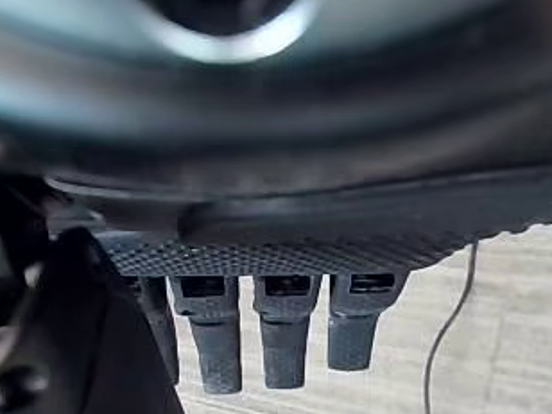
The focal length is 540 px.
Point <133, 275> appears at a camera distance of 99 mm.
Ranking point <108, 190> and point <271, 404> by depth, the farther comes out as point <271, 404>.
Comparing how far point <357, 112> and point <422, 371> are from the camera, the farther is point <422, 371>.
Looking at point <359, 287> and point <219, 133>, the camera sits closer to point <219, 133>.
